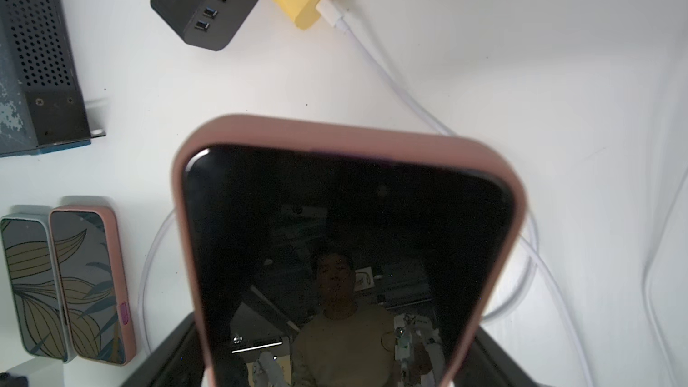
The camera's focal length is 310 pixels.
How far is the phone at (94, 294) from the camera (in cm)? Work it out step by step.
Real size ≈ 14.9 cm
Edge pixels: (80, 206), (105, 362)
Size in the image = √((105 - 80)² + (362 - 206)²) = 158 px
Distance from the camera = focal length · real size / size in the image = 310 · 14.9 / 158 = 29.2 cm
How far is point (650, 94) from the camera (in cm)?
17.1
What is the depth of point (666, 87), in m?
0.169
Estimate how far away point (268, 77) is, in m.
0.231
